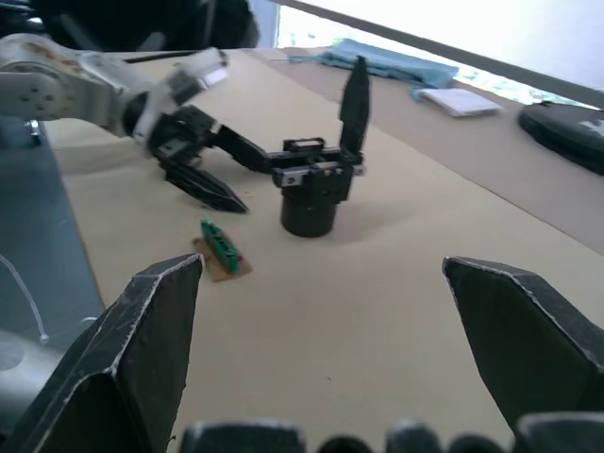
Of pixel (358,66) and pixel (561,169), which sits deeper in the scene?
Of pixel (358,66) and pixel (561,169), the one sitting further away is pixel (561,169).
Of pixel (44,70) and pixel (510,93), which sits deeper in the scene?
Of pixel (44,70) and pixel (510,93), the one sitting further away is pixel (510,93).
Of pixel (424,182) and pixel (194,68), which sits deeper in the scene?
Of pixel (424,182) and pixel (194,68), the one sitting further away is pixel (424,182).
Is pixel (287,216) less than 70 cm out from the lens?
yes
